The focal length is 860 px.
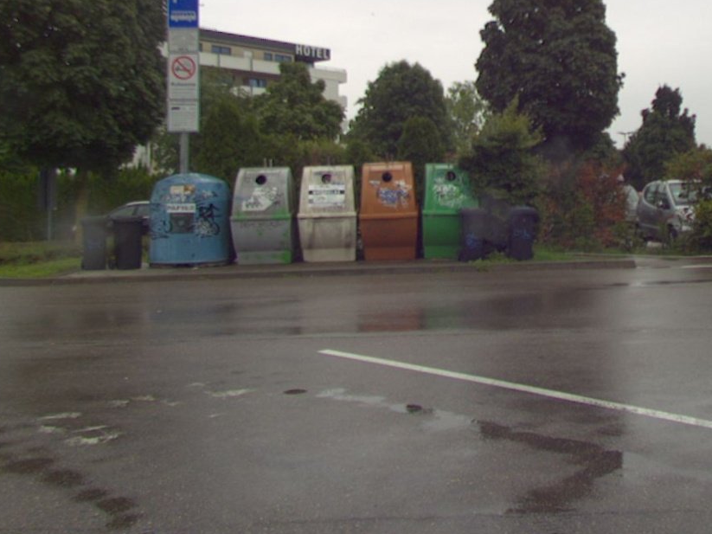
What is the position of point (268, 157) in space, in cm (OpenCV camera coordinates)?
(-168, -210, 1718)

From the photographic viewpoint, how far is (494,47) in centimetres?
1920

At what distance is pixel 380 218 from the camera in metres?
15.1

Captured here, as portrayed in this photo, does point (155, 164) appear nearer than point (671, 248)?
No

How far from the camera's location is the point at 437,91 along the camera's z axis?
198 feet

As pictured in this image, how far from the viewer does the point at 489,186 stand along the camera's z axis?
49.3 feet

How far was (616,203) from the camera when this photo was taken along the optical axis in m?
19.0

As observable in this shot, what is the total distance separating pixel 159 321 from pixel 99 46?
587 centimetres

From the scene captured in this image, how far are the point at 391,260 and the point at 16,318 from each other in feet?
21.0

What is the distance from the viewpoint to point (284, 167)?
17175 millimetres

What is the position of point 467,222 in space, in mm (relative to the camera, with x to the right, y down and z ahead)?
(1899, -717, 14527)

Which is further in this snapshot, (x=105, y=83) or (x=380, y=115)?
(x=380, y=115)

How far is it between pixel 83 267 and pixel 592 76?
34.6 feet

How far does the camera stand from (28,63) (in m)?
17.0

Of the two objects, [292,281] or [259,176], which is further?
[259,176]

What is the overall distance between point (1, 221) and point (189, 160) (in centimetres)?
1066

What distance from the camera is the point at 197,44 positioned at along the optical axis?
669 inches

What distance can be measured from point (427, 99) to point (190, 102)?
142 feet

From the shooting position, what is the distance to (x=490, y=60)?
787 inches

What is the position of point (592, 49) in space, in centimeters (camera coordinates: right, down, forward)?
(516, -459, 1810)

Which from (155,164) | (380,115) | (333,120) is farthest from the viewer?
(380,115)

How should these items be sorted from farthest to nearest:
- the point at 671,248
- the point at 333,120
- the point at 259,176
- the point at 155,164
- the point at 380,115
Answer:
the point at 380,115 → the point at 155,164 → the point at 333,120 → the point at 671,248 → the point at 259,176

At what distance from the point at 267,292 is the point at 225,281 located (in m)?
1.93
